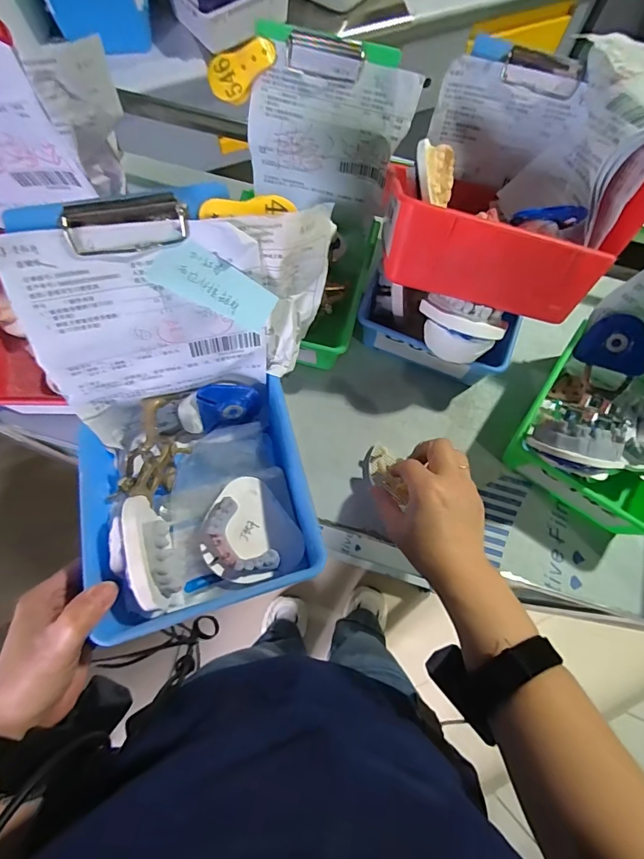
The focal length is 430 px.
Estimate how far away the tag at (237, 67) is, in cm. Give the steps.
Endpoints: (261, 37), (217, 99)
Actual size ≈ 6.6 cm
Size in the image = √((261 − 217)² + (99 − 37)²) = 76 px
Depth = focal length × actual size ÷ size in the image = 430 × 6.6 ÷ 76 = 37.3 cm
